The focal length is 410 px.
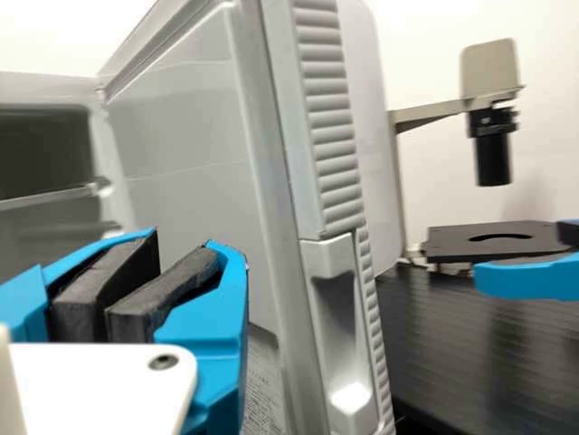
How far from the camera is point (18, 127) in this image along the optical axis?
32.7 centimetres

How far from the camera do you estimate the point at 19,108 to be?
0.322 m

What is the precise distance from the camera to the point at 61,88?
342mm

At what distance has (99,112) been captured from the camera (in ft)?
1.210

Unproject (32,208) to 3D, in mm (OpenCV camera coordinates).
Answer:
(-207, -4, 333)

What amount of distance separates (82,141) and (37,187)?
5.4 cm

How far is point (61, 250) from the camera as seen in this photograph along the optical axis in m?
0.350

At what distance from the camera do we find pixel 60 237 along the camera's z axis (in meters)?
0.350

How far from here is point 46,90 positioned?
0.333 metres

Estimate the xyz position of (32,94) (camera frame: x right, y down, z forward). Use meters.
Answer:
(-0.202, -0.095, 0.326)

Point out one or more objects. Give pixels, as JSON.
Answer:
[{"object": "recessed grip", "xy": [339, 317]}, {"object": "door", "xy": [194, 155]}]

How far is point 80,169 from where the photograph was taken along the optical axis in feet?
1.192
